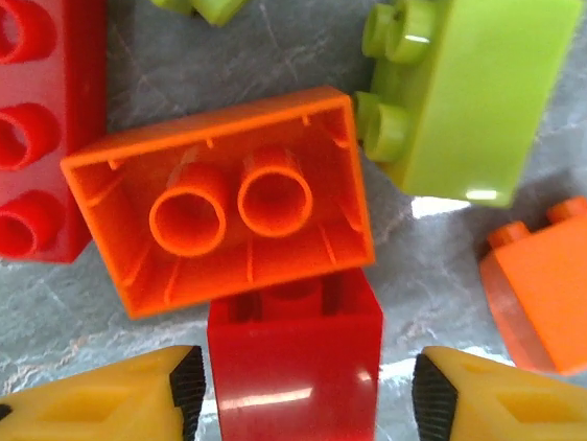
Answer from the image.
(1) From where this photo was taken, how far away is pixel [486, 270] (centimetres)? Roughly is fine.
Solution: Its depth is about 10 centimetres.
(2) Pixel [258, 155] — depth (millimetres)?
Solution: It's roughly 78 millimetres from the lens.
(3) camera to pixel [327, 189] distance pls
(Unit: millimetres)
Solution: Approximately 86 millimetres.
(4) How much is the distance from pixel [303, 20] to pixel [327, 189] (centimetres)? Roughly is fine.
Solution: Roughly 3 centimetres.
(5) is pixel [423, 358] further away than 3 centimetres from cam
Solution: yes
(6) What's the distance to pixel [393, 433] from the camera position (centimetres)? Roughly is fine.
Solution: It's 13 centimetres away.
